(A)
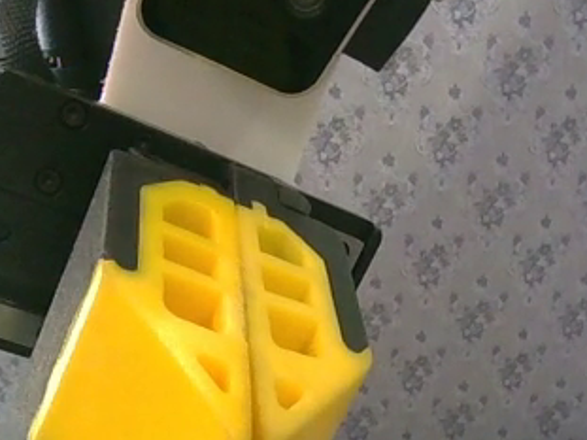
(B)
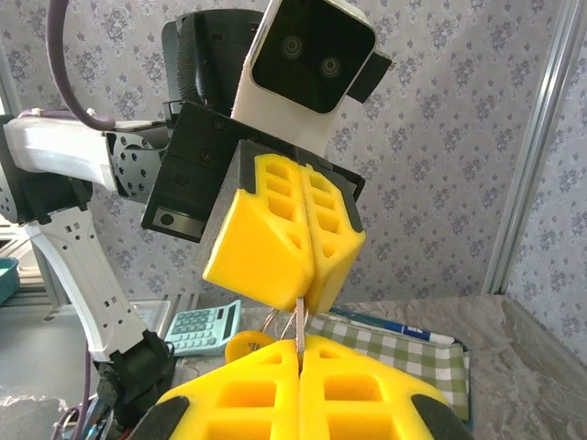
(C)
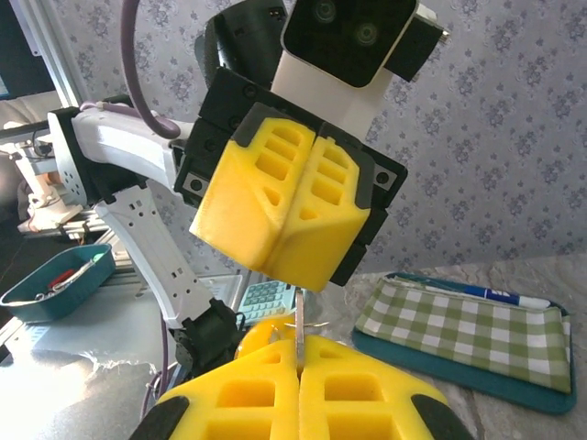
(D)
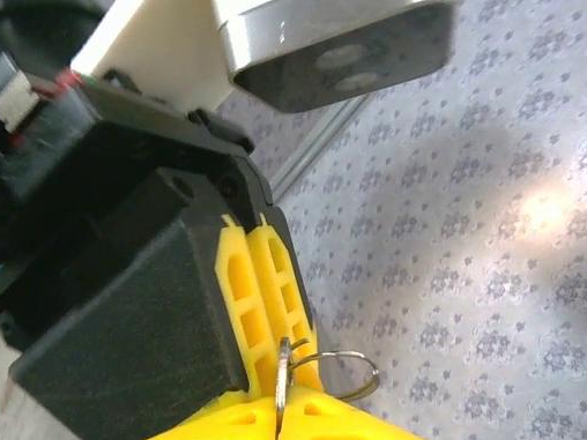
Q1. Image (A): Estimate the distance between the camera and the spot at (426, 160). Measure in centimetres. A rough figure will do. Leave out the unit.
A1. 76

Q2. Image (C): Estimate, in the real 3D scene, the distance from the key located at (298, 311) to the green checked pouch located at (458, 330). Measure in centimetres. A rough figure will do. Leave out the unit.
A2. 58

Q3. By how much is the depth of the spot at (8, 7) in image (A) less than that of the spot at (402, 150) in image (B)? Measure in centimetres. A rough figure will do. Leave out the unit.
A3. 52

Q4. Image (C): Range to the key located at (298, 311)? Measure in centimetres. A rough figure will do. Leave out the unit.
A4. 9

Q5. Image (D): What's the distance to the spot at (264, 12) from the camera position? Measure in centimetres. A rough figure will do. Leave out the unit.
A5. 8

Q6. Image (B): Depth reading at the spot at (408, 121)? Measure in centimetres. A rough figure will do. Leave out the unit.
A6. 72

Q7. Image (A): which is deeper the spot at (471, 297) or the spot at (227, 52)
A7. spot at (471, 297)

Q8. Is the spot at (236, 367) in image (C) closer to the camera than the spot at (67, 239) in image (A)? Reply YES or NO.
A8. YES.

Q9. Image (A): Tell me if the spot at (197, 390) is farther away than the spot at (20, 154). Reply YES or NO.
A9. NO.

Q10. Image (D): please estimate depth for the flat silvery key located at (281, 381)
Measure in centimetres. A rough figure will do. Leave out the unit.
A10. 9

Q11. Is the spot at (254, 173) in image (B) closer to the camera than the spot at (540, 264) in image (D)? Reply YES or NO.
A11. YES.

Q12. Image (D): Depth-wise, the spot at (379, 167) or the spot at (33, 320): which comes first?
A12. spot at (33, 320)

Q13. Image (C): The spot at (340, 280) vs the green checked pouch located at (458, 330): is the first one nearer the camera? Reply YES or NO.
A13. YES.

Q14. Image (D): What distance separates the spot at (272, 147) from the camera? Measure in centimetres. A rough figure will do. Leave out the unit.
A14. 90

